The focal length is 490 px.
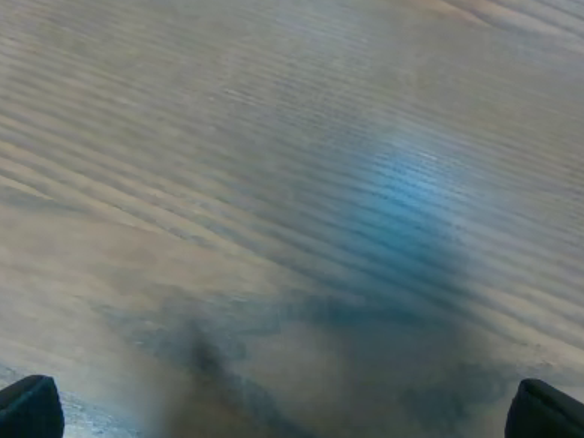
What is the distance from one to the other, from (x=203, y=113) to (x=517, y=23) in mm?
189

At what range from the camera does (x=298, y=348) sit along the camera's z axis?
18.8 centimetres

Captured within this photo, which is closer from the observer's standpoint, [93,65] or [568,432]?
[568,432]

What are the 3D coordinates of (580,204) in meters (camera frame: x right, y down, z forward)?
(0.136, -0.007, 0.232)

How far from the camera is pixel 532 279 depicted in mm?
212

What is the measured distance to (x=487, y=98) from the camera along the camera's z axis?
0.255 metres

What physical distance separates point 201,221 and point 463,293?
0.114 metres

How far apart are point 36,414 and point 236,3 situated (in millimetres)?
235

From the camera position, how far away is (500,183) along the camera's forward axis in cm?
23.2

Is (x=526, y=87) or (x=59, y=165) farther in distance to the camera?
(x=526, y=87)

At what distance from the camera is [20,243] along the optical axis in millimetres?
193

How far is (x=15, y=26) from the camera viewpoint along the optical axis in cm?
24.1

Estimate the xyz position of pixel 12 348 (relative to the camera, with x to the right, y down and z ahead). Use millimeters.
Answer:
(-103, 48, 175)

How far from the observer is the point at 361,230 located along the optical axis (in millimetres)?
213

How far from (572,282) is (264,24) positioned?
0.195 metres

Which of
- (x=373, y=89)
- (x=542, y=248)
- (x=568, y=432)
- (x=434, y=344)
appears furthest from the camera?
(x=373, y=89)

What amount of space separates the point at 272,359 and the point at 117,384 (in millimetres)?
57

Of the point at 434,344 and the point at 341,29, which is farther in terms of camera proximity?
the point at 341,29

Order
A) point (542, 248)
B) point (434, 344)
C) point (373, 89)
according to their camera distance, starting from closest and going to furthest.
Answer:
point (434, 344)
point (542, 248)
point (373, 89)

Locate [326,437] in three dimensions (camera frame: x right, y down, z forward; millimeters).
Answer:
(12, 79, 175)

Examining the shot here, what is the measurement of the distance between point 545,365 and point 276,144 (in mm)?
147

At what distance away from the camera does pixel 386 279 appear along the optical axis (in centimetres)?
20.4

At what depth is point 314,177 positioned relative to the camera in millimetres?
222
